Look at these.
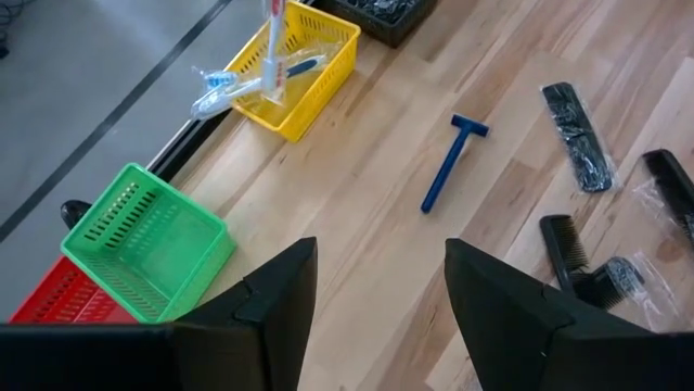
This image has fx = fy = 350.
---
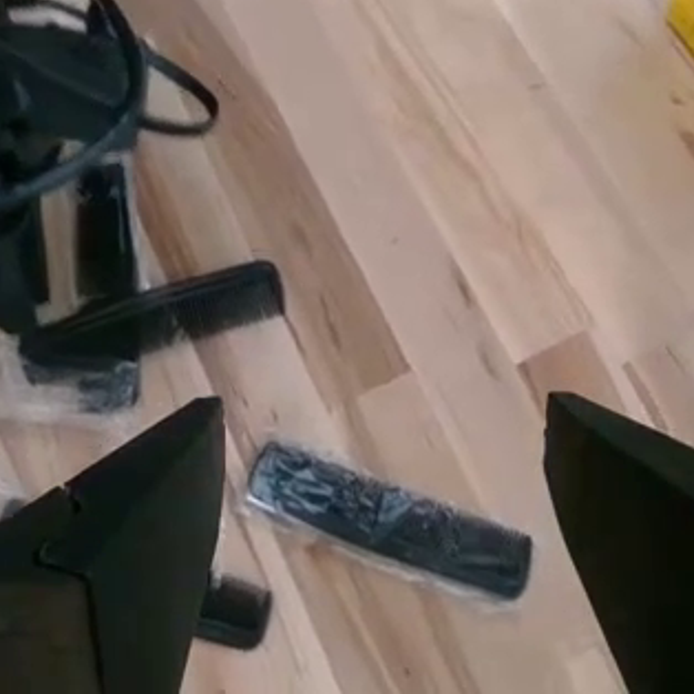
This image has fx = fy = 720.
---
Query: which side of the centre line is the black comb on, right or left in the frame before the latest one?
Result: Right.
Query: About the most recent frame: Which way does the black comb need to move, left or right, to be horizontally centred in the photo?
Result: Right.
